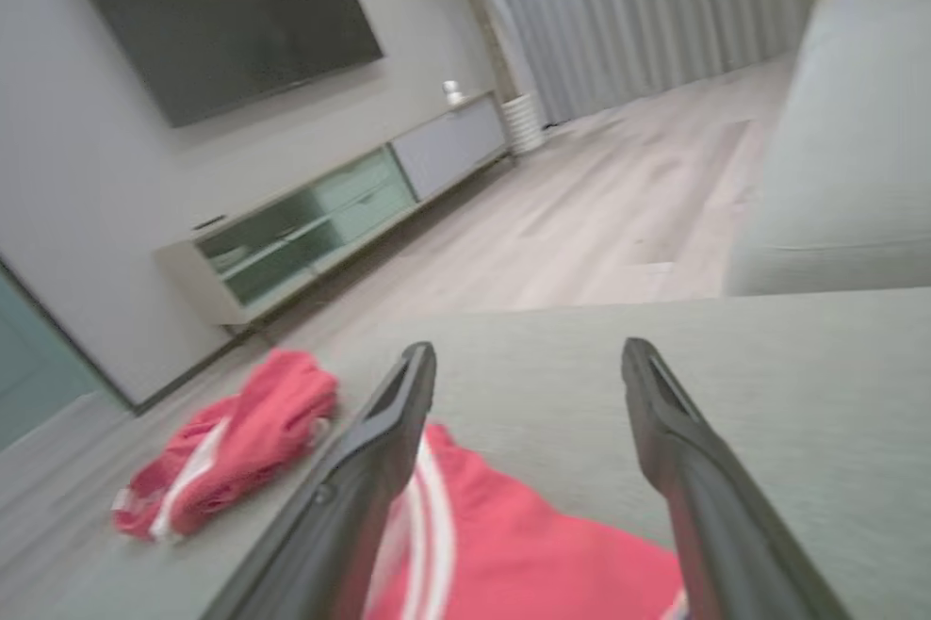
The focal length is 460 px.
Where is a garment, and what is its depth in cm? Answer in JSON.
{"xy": [260, 428], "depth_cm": 34.0}
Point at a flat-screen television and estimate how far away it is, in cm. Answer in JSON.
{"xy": [235, 18], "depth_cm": 192.6}
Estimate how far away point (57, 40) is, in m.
1.547
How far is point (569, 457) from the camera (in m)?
0.249
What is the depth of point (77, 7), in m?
1.582
